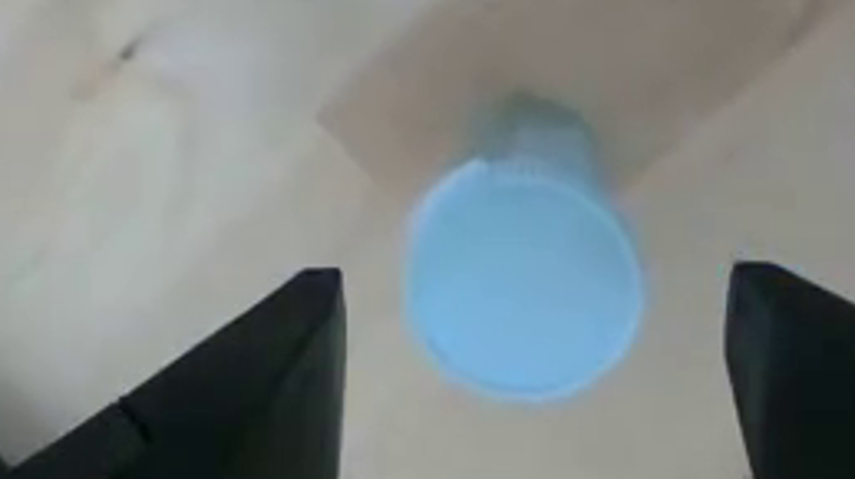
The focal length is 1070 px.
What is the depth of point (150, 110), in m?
0.18
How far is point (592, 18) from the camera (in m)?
0.17
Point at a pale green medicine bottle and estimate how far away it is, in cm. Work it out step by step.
Pixel: (523, 285)
Opposite edges: (468, 150), (568, 399)
Size in the image = √((568 − 468)² + (399 − 150)²) = 268 px
Actual size ≈ 3.0 cm
Distance = focal length × actual size / size in the image = 1070 × 3.0 / 268 = 12.0 cm
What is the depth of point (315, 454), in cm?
8.9
